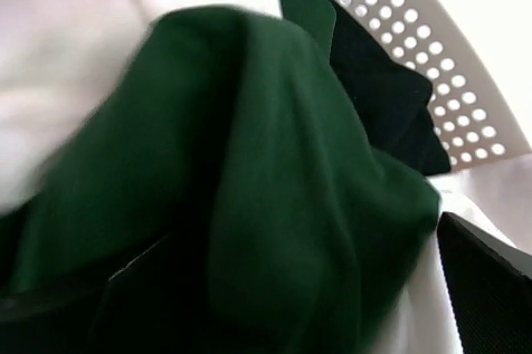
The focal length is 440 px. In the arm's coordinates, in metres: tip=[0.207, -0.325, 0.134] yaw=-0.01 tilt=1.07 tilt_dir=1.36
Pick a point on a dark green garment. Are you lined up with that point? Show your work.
Dark green garment: pixel (275, 179)
Where the gripper would land, going straight down: (316, 222)
Gap right in the picture ≈ -0.022 m
Gap up in the picture ≈ 0.010 m
Picture right, in the arm's axes = (cos(yaw), sin(yaw)) = (cos(-0.01), sin(-0.01)) = (1.000, -0.010)
Picture up, in the arm's axes = (-sin(yaw), cos(yaw)) = (0.010, 1.000)
Move = gap right * picture right + gap up * picture up = -0.022 * (1.000, -0.010) + 0.010 * (0.010, 1.000) = (-0.022, 0.010) m
New position = tip + move = (0.207, -0.325) + (-0.022, 0.010) = (0.185, -0.315) m
Length of the move = sqrt((-0.022)^2 + 0.010^2) = 0.024 m
Lined up (within 0.02 m)? 0.024 >= 0.02, so no
